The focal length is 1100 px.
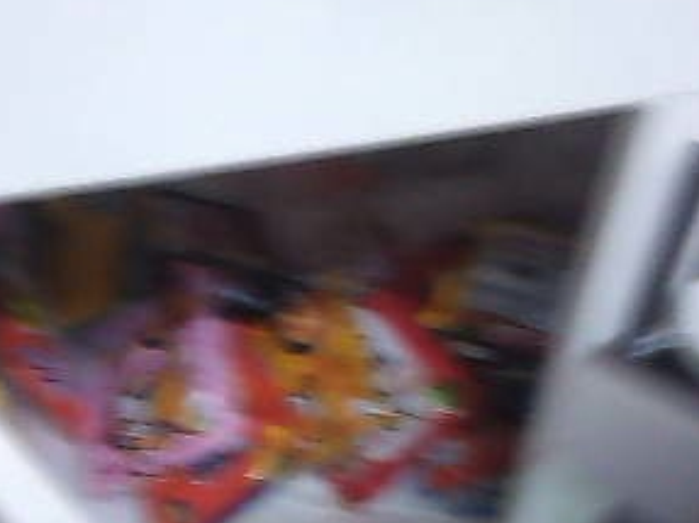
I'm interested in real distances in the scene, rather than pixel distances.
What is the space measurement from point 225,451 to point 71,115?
1.279ft

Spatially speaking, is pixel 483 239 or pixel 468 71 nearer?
pixel 468 71

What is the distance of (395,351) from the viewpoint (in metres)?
0.855

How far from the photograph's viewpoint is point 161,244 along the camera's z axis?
1.000 metres

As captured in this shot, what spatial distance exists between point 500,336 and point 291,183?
0.299 meters

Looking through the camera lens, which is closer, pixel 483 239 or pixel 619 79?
pixel 619 79

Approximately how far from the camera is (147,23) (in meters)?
0.420

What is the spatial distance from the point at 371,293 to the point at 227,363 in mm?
166

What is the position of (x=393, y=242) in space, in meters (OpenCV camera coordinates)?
(0.040, -0.018, 1.030)

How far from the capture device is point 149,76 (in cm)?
43.4

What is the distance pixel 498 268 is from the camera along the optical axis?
0.912 meters

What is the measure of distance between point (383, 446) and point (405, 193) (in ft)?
1.074

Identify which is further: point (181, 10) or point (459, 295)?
point (459, 295)

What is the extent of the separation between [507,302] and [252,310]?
0.691ft

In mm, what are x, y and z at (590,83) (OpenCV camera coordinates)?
(108, -79, 517)

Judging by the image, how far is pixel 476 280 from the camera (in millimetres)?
906

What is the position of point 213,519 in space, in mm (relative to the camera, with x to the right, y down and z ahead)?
(-97, 185, 774)

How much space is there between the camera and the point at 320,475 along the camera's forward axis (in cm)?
83.8

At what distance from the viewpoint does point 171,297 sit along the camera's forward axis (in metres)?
0.857

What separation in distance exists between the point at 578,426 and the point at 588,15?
1.052 ft

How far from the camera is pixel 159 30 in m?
0.424
